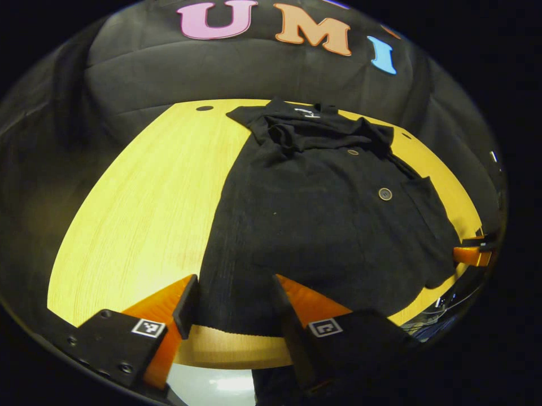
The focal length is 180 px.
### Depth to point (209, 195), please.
Along the camera's viewing axis, point (209, 195) is 19.4 cm out.

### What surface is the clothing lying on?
A light wooden tabletop

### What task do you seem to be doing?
You seem to be handling or folding a piece of clothing.

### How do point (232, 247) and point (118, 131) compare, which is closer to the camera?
In the comparison between point (232, 247) and point (118, 131), the closer to the camera is point (232, 247).

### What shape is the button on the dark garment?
The button is round.

